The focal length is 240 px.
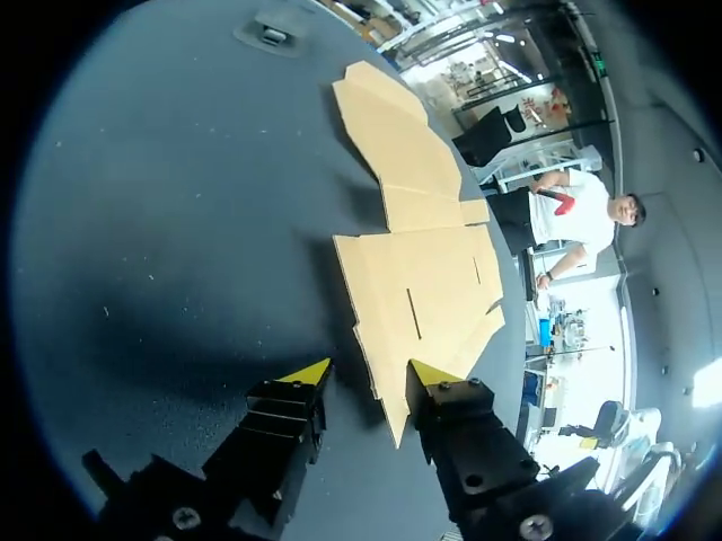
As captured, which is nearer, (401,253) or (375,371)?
(375,371)

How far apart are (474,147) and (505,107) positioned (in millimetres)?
1777

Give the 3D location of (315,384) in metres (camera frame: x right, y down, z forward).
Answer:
(-0.022, 0.042, 0.086)

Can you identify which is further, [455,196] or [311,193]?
[455,196]

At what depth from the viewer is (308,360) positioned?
0.117 meters

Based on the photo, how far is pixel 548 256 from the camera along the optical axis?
320.9cm

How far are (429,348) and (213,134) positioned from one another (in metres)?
0.229

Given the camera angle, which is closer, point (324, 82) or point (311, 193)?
point (311, 193)

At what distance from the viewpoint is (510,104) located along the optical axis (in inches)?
81.15

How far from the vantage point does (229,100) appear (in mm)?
97

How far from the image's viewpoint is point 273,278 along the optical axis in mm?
112

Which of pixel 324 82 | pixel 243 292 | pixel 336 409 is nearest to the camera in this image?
pixel 243 292

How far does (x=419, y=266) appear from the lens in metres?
0.213

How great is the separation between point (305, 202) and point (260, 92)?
3.70 inches

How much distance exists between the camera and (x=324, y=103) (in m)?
0.160

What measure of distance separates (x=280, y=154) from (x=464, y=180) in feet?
1.239

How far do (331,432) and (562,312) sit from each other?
5189 millimetres

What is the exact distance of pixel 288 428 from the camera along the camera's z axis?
2.41 inches

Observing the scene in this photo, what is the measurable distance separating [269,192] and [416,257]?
5.52 inches

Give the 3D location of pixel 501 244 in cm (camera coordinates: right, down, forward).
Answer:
(33.9, -9.0, 55.0)

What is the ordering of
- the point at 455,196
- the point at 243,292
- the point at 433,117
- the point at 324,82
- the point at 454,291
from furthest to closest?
the point at 433,117 → the point at 455,196 → the point at 454,291 → the point at 324,82 → the point at 243,292

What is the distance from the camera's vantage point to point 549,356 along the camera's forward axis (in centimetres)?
315.0

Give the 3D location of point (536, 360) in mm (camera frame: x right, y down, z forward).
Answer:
(2856, 1416, 3214)
